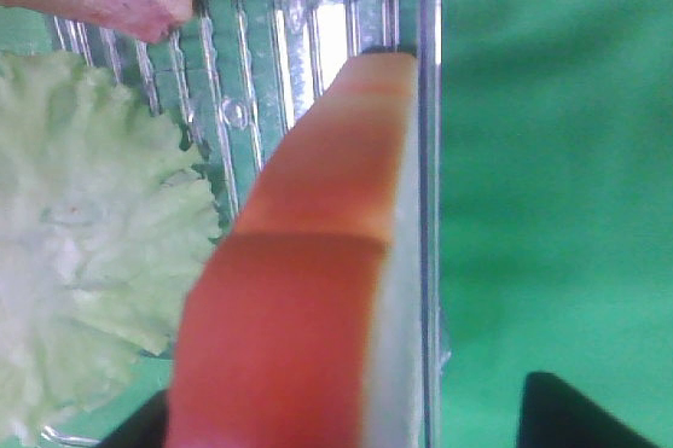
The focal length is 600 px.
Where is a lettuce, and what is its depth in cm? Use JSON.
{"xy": [86, 216], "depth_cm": 19.1}
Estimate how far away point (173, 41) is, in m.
0.183
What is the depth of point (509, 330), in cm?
20.1
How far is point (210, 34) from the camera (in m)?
0.182
